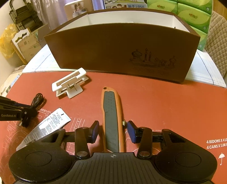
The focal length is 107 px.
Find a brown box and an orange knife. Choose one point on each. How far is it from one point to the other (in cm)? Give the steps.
Brown box: at (121, 46), depth ≈ 18.2 cm
Orange knife: at (111, 120), depth ≈ 14.4 cm
Offset in the image plane ≈ 12.8 cm
Depth offset = 18.2 - 14.4 = 3.8 cm
Distance = √(offset in the image plane² + depth offset²) = √(12.8² + 3.8²) = 13.4 cm
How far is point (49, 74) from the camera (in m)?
0.293
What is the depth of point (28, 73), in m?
0.329
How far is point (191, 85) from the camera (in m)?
0.201
